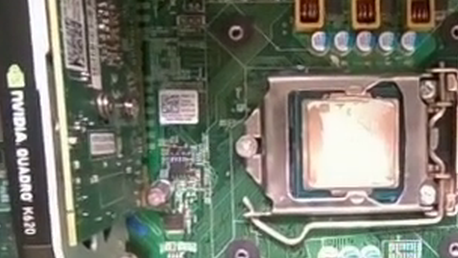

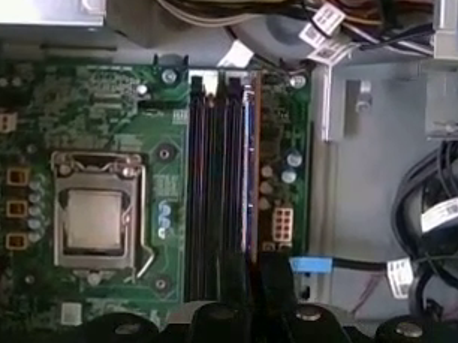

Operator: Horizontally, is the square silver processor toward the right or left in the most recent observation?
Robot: left
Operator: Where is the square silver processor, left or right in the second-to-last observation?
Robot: right
